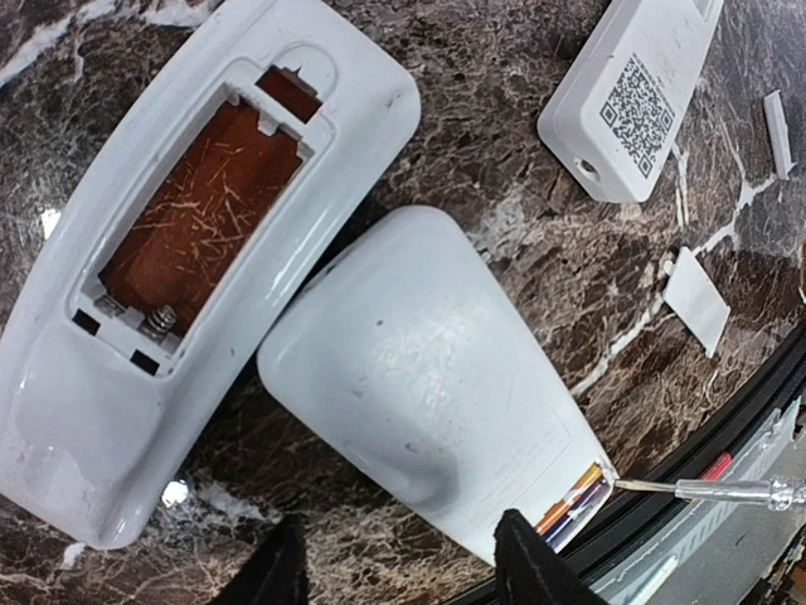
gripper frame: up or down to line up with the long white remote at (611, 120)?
Up.
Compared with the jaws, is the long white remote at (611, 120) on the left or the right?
Right.
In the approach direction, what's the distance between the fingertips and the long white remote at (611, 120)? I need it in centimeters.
About 4.4 cm.
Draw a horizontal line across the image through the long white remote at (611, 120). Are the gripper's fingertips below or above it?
Below.
